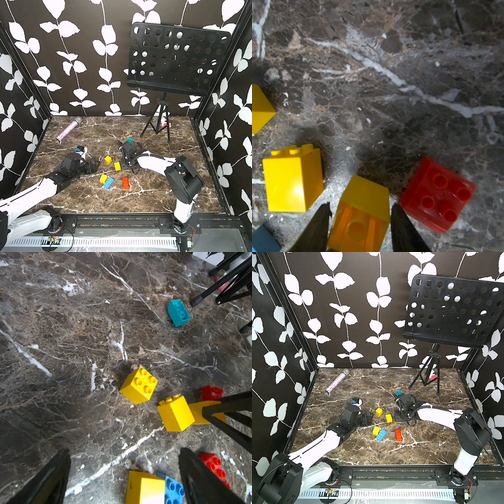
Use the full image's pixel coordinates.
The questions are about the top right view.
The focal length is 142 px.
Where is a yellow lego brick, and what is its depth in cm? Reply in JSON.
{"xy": [364, 196], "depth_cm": 9.7}
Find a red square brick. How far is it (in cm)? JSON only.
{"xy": [437, 194], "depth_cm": 9.8}
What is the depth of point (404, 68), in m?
0.113
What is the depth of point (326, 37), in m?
0.122
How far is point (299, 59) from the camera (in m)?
0.128
